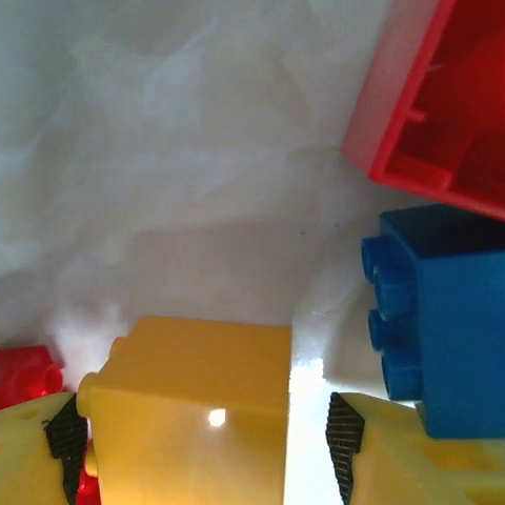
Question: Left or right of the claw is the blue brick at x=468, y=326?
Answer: right

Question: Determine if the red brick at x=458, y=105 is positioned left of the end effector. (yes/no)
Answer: no

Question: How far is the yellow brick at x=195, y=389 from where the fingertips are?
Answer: 2.0 cm

